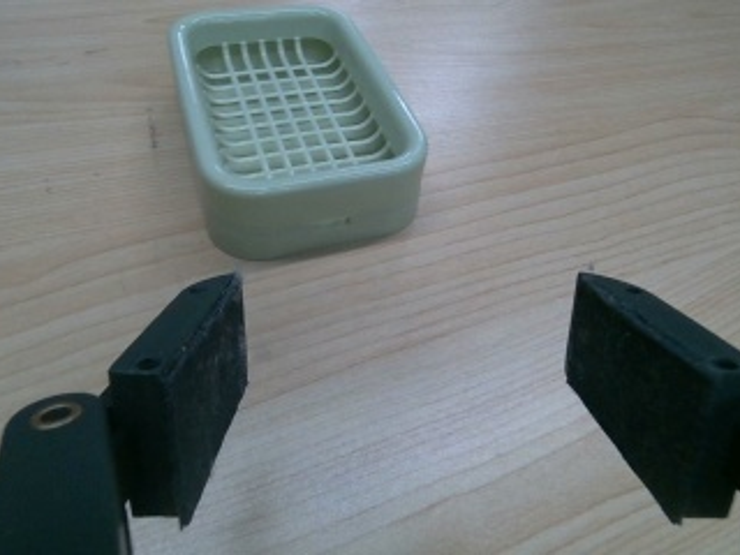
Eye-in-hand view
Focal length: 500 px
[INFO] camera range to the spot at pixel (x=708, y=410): 0.068 metres
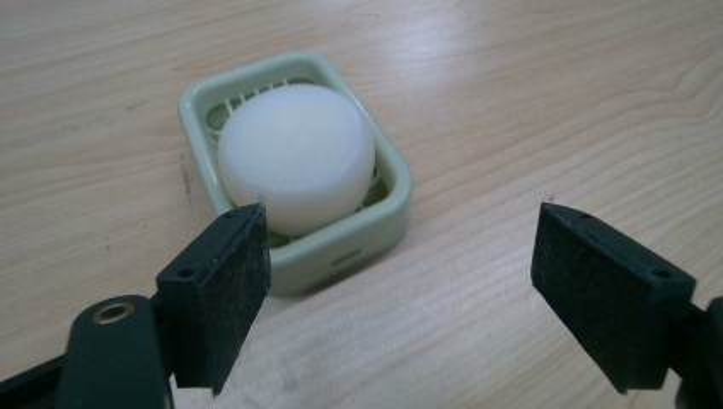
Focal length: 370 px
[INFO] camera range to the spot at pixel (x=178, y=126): 0.225 metres
